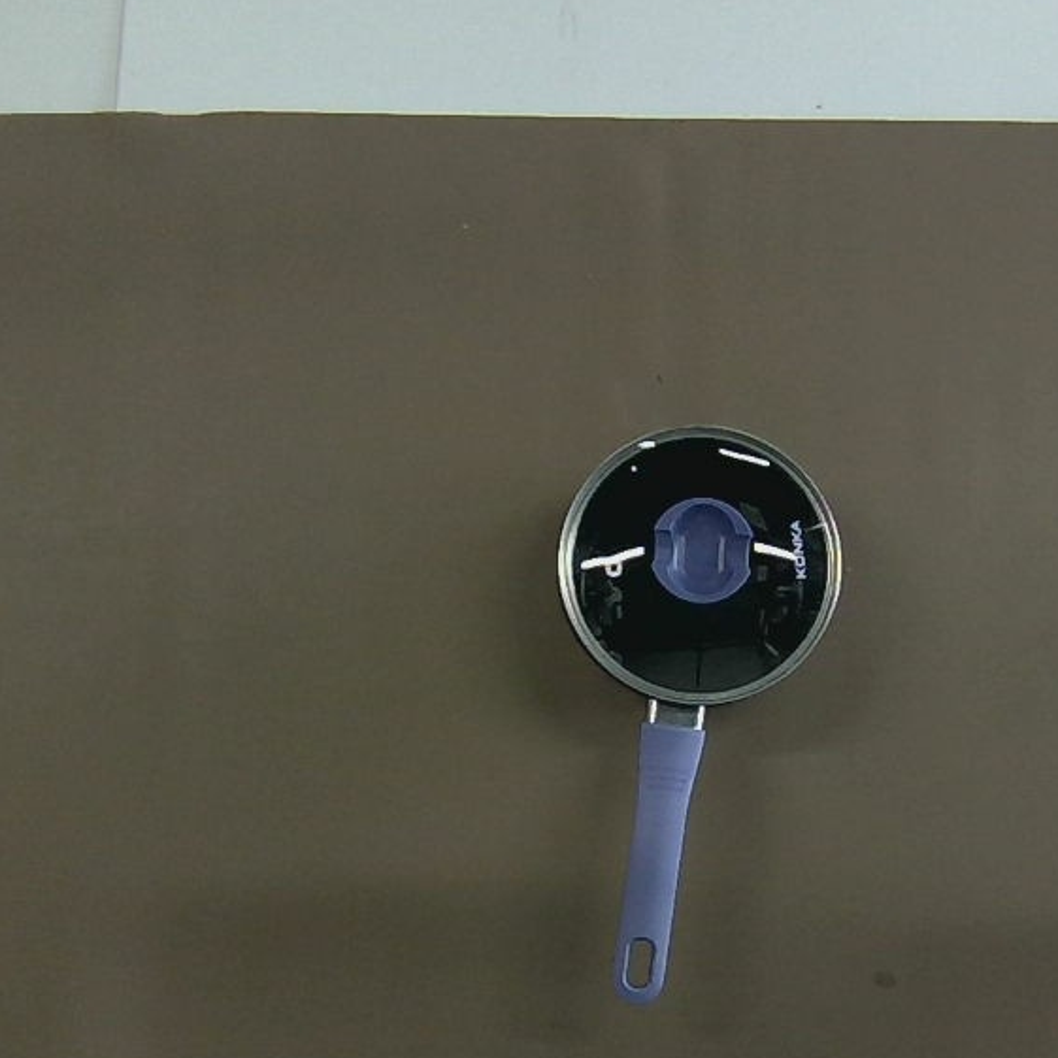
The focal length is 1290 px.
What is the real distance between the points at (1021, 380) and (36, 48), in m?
0.748
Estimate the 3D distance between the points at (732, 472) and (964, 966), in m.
0.363
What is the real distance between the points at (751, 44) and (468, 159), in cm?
22.3
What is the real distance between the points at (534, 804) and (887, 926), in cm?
24.7
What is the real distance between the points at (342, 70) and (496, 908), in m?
0.606
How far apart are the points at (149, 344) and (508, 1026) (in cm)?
52.7
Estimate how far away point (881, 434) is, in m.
0.898
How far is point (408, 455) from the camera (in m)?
0.895
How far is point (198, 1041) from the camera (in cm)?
84.3
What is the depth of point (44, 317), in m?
0.897
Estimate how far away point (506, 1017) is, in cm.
84.6
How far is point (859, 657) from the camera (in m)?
0.883
